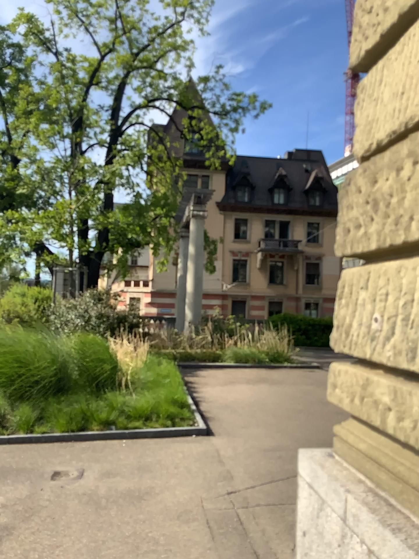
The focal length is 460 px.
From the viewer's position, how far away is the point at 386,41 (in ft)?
7.00

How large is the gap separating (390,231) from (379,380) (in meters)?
0.64

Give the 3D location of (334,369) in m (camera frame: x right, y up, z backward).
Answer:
(0.63, -0.48, -2.31)

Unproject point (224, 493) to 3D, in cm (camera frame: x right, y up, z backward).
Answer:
(13, -173, -365)

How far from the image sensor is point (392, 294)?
197 centimetres

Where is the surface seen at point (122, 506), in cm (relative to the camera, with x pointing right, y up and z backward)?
(-64, -174, -345)

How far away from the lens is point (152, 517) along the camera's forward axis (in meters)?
3.29

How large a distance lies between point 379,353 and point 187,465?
2.84 m

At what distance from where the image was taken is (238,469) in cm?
411

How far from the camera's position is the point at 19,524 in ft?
10.4

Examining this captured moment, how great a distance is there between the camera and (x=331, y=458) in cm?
233

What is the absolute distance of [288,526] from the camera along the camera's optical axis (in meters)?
3.10

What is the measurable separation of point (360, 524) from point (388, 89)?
1862 millimetres

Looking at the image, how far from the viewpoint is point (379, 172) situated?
2.04 meters

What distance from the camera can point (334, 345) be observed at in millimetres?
2389
